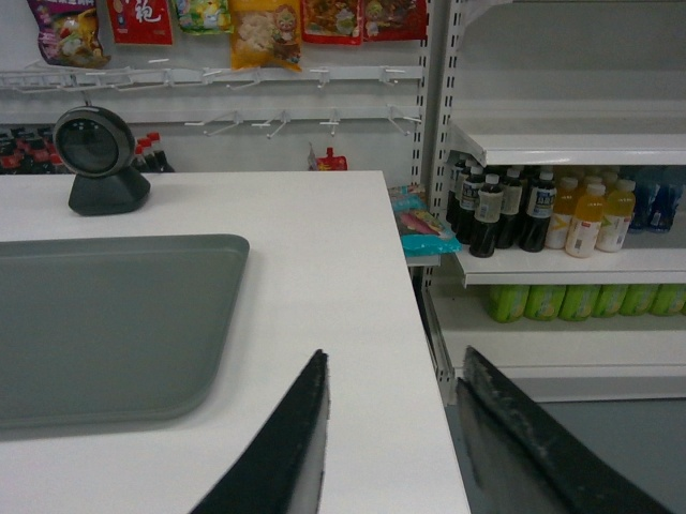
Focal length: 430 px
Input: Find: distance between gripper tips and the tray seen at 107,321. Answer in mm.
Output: 360
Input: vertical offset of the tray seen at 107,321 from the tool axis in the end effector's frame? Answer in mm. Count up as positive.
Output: -167
